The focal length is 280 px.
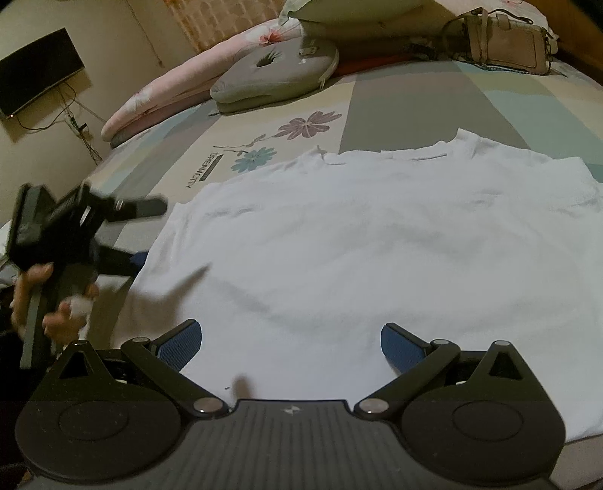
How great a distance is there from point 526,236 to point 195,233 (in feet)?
1.031

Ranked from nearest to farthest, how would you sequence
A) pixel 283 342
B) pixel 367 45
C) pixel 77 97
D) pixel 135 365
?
pixel 135 365 < pixel 283 342 < pixel 367 45 < pixel 77 97

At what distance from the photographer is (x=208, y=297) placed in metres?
0.227

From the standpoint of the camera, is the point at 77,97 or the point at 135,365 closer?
the point at 135,365

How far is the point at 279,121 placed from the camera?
475 mm

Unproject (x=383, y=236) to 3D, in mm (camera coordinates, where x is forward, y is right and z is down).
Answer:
(203, 68, -17)

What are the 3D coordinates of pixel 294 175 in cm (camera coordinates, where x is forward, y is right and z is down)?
(30.7, 0.2, -9.4)

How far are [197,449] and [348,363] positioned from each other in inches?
4.96

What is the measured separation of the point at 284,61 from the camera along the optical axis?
0.545 meters

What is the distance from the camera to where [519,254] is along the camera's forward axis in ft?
0.491

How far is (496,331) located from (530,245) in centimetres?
7.6

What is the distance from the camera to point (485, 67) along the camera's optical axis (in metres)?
0.402

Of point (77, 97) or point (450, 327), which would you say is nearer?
point (450, 327)

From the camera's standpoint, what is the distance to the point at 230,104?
59.2 centimetres

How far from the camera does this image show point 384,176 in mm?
251

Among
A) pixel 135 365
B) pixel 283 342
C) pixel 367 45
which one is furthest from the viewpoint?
pixel 367 45

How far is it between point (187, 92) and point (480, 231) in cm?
106.3

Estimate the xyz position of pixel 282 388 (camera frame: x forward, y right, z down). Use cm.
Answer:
(15.9, -0.6, 7.9)

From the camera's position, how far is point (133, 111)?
962 mm

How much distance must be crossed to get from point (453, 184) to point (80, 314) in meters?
0.363

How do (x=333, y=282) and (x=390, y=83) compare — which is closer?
(x=333, y=282)

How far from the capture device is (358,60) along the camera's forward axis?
576mm

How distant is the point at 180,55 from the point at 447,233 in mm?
3007
